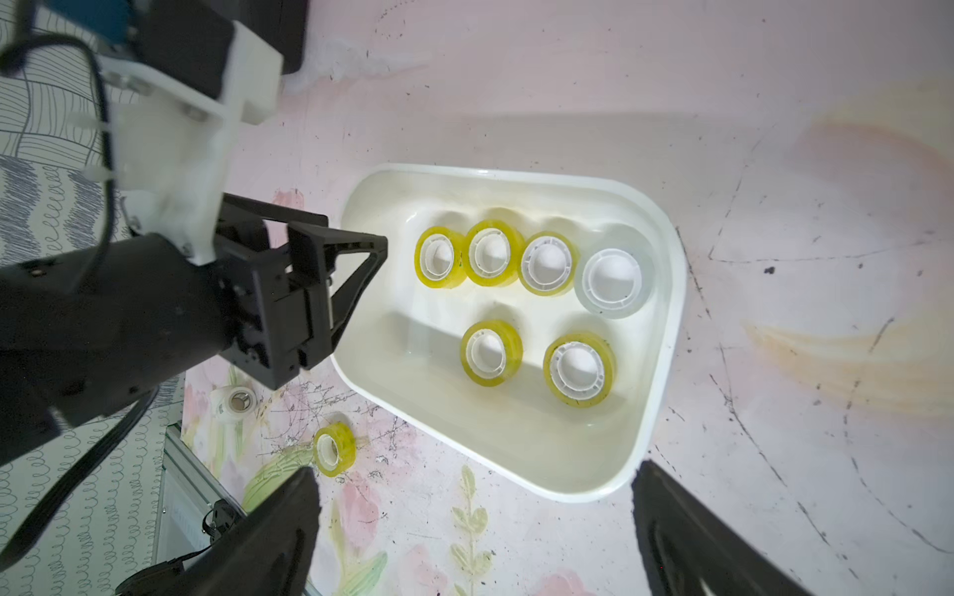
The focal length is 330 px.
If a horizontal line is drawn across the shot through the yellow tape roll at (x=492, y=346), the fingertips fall below it.
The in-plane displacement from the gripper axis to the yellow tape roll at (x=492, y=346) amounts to 1.4 cm right and 7.2 cm down.
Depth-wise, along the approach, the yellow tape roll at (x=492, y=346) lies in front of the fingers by 16.4 cm.
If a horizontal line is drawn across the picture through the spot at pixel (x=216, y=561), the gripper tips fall above it.
